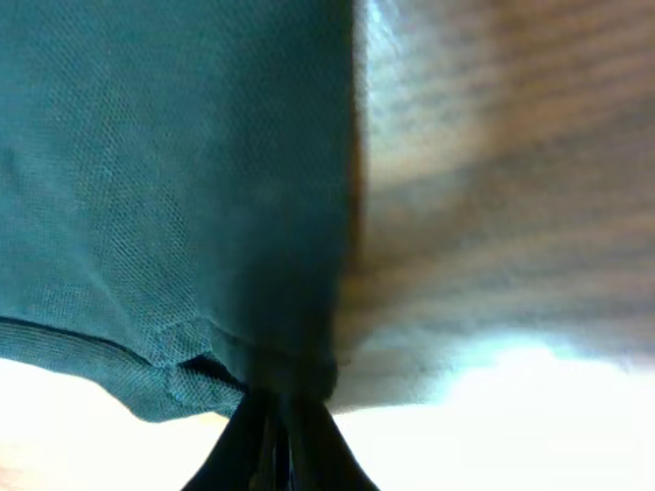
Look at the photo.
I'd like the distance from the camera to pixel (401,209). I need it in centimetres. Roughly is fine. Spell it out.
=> Seven centimetres.
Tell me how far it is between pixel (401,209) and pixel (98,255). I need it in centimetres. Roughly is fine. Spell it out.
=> Seven centimetres.
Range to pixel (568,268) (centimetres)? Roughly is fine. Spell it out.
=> Seven centimetres.
